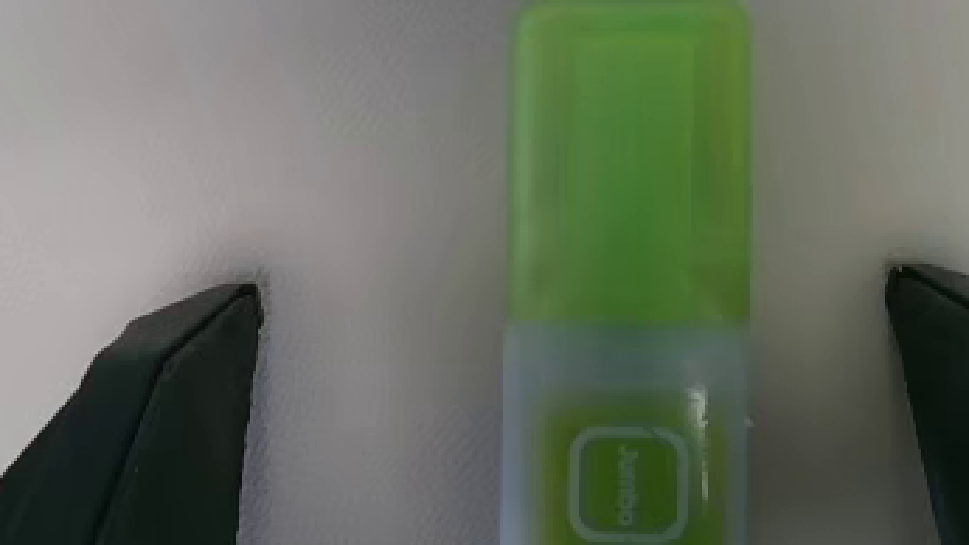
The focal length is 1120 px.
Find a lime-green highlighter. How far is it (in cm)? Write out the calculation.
Location: (624, 346)
Opposite edges: (506, 376), (745, 380)
Size in pixels = sqrt((745 - 506)^2 + (380 - 376)^2) = 239 px
Actual size ≈ 2.4 cm
Distance = focal length * actual size / size in pixels = 1120 * 2.4 / 239 = 11.2 cm
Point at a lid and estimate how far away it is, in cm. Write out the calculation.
Location: (630, 85)
Opposite edges: (629, 1), (629, 321)
Size in pixels = 321 - 1 = 320 px
Actual size ≈ 3.3 cm
Distance = focal length * actual size / size in pixels = 1120 * 3.3 / 320 = 11.6 cm
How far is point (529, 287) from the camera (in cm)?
11.3
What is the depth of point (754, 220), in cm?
12.1
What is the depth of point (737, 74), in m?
0.11
